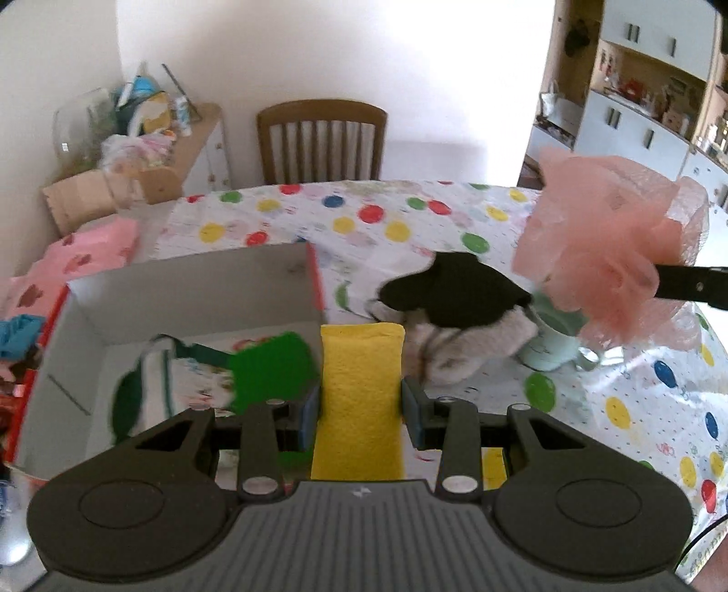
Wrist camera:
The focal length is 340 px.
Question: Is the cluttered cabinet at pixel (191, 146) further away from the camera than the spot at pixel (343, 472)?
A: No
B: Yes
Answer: B

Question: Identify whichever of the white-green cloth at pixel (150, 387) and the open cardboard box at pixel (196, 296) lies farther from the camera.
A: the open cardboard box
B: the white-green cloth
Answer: A

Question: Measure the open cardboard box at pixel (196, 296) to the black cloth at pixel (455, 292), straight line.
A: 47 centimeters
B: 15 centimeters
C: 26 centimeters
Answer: C

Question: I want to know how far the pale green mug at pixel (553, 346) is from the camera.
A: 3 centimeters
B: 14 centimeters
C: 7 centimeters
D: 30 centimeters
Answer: D

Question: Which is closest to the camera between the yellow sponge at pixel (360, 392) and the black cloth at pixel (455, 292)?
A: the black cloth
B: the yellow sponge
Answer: B

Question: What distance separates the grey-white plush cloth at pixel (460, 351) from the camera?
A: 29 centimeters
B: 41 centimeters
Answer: A

